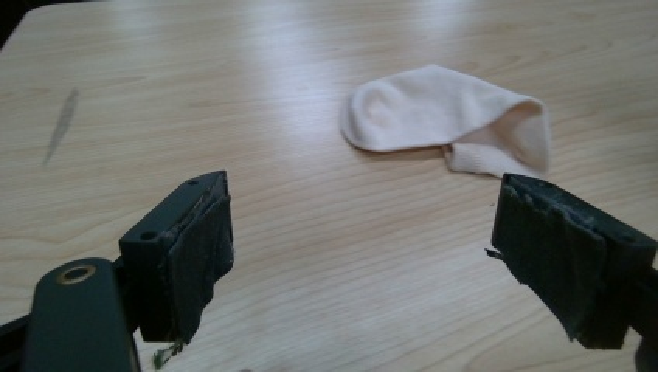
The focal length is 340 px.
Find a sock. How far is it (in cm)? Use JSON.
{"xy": [430, 106], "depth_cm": 24.4}
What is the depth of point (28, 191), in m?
0.197
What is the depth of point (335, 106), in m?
0.262
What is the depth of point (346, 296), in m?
0.160
